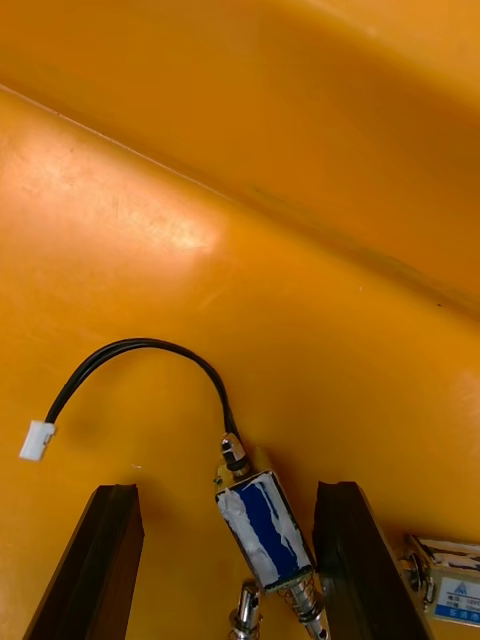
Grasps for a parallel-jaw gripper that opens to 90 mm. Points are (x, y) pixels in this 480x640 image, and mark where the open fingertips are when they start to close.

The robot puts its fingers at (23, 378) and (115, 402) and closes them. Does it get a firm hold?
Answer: Yes

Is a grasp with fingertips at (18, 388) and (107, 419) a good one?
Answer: Yes

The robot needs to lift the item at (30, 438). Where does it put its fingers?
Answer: [[13, 380], [113, 426]]

